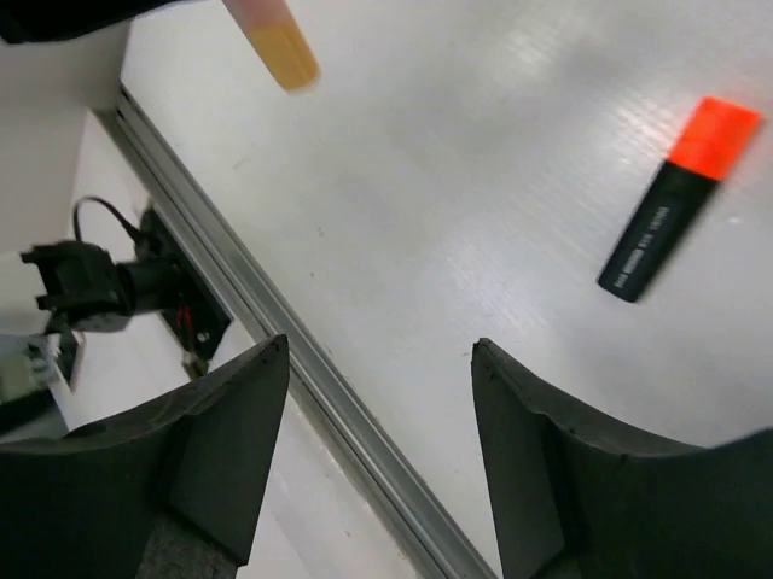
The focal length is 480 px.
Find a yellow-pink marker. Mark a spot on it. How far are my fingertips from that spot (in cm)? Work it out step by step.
Where the fingertips would meet: at (378, 347), depth ≈ 14.9 cm
Yellow-pink marker: at (267, 23), depth ≈ 18.7 cm
Ahead = object depth − fingertip depth = 18.7 − 14.9 = 3.8 cm
Right of the fingertips ≈ -4.6 cm
Down from the fingertips ≈ -12.4 cm
Total distance = √(ahead² + right² + down²) = √(3.8² + (-4.6)² + (-12.4)²) = 13.8 cm
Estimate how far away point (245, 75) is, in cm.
43.7
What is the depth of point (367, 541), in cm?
41.5
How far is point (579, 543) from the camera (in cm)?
6.4
